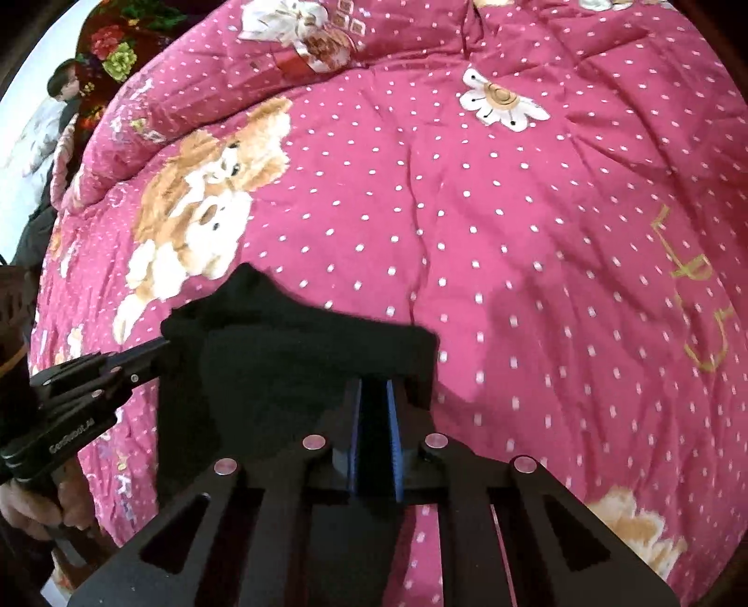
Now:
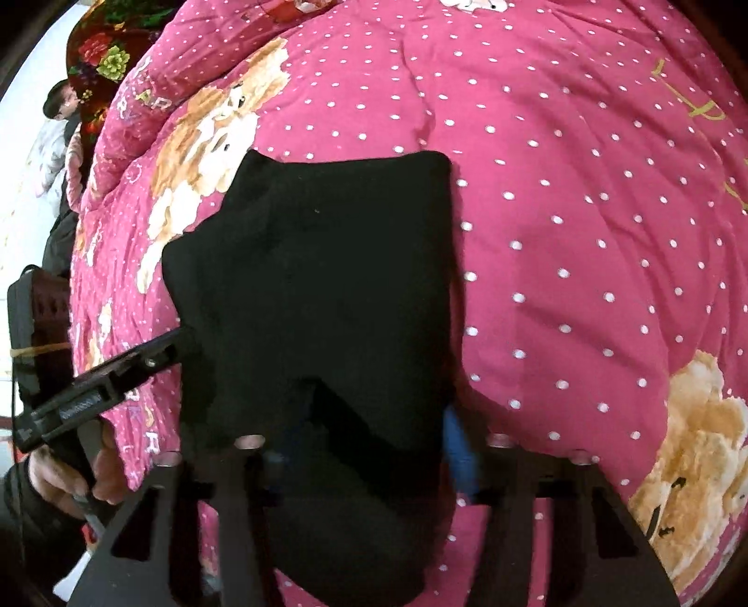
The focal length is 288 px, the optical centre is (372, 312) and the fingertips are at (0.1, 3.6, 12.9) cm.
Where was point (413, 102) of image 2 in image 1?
[411, 247]
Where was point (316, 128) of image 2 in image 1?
[311, 253]
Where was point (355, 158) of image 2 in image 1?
[348, 311]
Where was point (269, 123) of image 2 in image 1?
[263, 221]
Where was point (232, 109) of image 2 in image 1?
[224, 175]
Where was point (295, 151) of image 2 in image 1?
[288, 270]
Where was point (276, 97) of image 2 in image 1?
[272, 187]
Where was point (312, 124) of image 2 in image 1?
[308, 246]
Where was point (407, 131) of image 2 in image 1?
[401, 290]
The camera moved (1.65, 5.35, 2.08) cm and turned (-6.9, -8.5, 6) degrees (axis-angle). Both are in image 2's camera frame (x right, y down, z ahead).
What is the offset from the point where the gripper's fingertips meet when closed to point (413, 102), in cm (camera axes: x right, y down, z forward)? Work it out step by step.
Match in image 1: (411, 247)
Lens distortion: too large to triangulate
Depth by eye ≈ 11.7 cm
Right of the camera ≈ 2.1 cm
Down from the camera ≈ -10.8 cm
Offset = (right, down, depth) - fingertips = (2.1, -10.8, 11.7) - (0.1, 3.6, 12.9) = (2.0, -14.4, -1.2) cm
If I closed now, would that point be between the fingertips? no
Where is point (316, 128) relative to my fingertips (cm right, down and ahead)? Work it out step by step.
Match in image 1: (311, 253)
Lens distortion: too large to triangulate
Depth by eye ≈ 13.6 cm
Right of the camera ≈ -3.2 cm
Down from the camera ≈ -10.4 cm
Offset = (right, down, depth) - fingertips = (-3.2, -10.4, 13.6) - (0.1, 3.6, 12.9) = (-3.3, -14.0, 0.7) cm
If I closed now, would that point be between the fingertips? no
